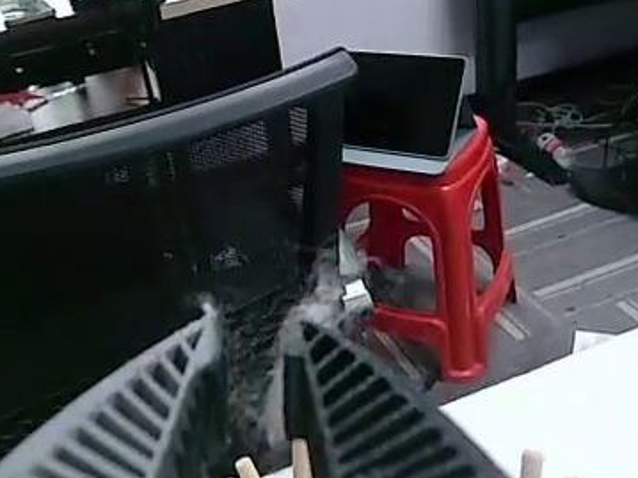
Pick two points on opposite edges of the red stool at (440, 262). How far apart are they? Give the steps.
Actual size ≈ 39.7 cm
Endpoints: (415, 174), (473, 378)
Size in the image = √((473 − 415)² + (378 − 174)²) = 212 px
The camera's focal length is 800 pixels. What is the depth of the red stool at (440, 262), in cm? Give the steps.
Distance = focal length × actual size ÷ size in the image = 800 × 39.7 ÷ 212 = 149.8 cm
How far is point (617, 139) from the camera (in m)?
2.112
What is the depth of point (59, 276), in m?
0.578
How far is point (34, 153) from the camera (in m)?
0.483
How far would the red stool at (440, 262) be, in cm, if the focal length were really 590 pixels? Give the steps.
Distance = focal length × actual size ÷ size in the image = 590 × 39.7 ÷ 212 = 110.5 cm
